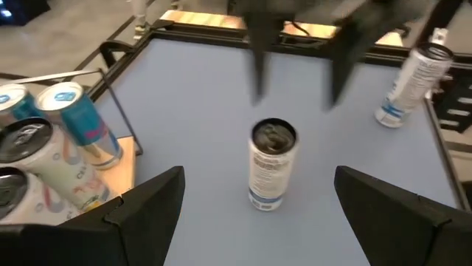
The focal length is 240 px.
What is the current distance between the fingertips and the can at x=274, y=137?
About 170 millimetres
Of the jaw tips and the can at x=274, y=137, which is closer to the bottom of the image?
The jaw tips
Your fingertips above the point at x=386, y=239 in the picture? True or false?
True
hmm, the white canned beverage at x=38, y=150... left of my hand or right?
Left
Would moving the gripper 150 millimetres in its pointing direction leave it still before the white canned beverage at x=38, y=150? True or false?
False
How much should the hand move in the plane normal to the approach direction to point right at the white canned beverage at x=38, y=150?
Left 189 millimetres, down 29 millimetres
